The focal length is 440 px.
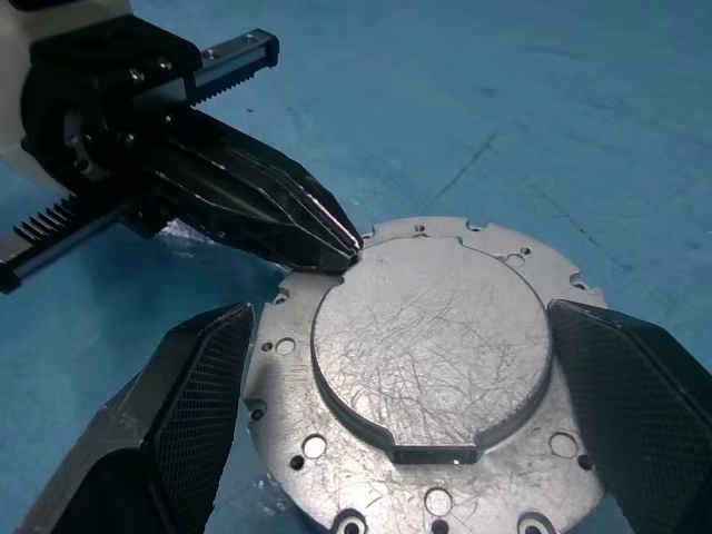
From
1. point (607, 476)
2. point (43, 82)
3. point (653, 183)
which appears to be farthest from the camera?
point (653, 183)

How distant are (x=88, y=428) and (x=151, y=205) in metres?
0.085

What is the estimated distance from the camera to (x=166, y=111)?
0.128 metres

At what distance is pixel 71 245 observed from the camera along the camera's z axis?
0.389ft

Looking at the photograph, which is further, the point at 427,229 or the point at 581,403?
the point at 427,229

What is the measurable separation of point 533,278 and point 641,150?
138mm

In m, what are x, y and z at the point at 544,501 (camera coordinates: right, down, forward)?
(0.035, 0.043, 0.080)

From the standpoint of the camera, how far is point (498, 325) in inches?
4.00

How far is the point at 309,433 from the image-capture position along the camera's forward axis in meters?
0.095

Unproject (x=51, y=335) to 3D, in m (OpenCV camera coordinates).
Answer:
(-0.117, 0.026, 0.170)

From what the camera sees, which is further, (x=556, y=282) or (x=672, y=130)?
(x=672, y=130)

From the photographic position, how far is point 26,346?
16.8 cm

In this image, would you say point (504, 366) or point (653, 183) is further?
point (653, 183)

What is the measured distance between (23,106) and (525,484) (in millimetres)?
152

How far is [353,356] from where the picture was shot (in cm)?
10.2

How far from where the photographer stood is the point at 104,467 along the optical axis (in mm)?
56

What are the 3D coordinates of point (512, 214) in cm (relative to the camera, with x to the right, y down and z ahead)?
(6.6, -2.2, 18.2)

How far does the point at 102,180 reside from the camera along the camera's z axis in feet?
0.419

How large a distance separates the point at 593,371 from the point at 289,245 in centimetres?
8.0

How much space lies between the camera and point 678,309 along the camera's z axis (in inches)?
5.80

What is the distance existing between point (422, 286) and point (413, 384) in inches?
1.06

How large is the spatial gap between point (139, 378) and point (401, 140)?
7.48 inches

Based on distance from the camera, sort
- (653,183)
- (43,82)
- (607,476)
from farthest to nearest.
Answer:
(653,183) > (43,82) > (607,476)
